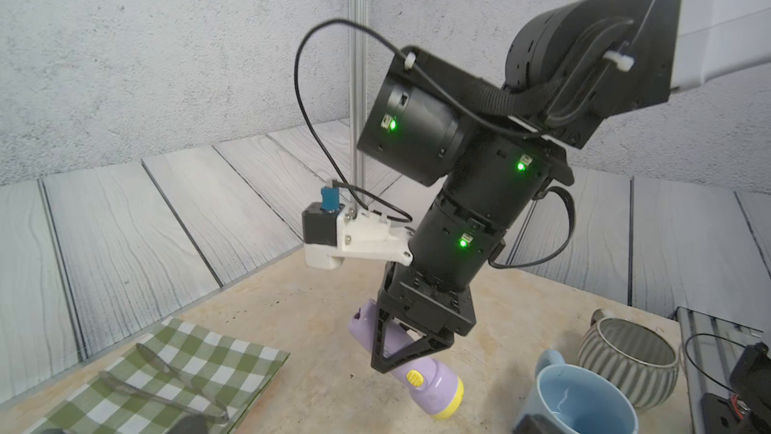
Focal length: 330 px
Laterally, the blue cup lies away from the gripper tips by 249 millimetres right.
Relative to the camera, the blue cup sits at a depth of 368 millimetres.
